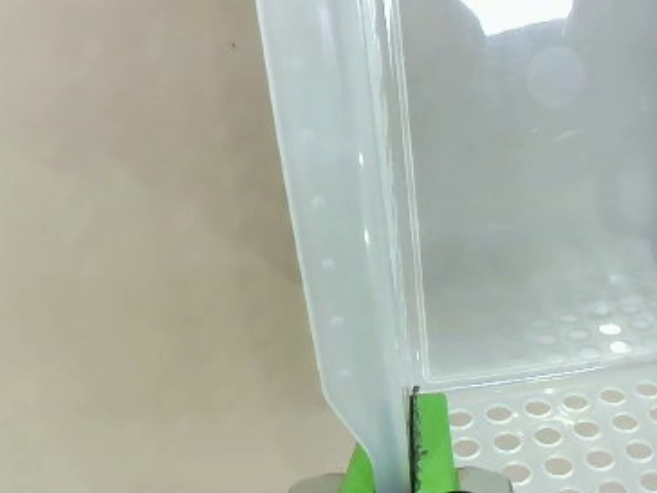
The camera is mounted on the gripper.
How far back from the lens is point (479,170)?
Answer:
0.172 metres
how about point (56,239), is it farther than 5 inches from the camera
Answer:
yep
